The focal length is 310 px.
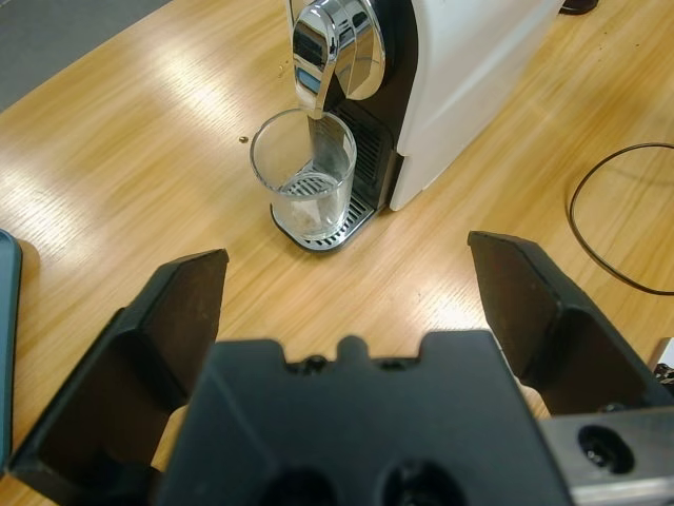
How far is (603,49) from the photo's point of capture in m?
0.401

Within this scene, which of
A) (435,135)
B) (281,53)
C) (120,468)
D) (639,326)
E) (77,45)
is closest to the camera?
(120,468)

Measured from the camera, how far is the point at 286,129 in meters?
0.231

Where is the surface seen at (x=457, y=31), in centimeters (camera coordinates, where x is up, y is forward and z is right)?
(11.6, 14.8, 5.4)

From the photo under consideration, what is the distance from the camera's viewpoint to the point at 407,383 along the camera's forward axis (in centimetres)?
5.1

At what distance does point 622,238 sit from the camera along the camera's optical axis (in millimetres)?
321

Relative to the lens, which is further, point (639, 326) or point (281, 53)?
point (281, 53)

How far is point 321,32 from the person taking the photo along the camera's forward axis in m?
0.149

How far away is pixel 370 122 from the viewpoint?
0.209m

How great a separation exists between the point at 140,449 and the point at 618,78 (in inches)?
22.98

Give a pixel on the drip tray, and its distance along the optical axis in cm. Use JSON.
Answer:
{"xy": [359, 215], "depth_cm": 29.4}

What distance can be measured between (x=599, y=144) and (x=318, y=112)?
35.8 centimetres

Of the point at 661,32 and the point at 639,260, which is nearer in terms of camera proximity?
the point at 639,260

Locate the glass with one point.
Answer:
(306, 174)

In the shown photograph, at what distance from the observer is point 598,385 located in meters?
0.068

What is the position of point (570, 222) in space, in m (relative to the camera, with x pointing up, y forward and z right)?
(0.052, 0.324, 0.236)

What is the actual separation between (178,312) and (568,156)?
421 mm

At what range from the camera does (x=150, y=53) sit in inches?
14.80

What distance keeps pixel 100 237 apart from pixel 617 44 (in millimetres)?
676
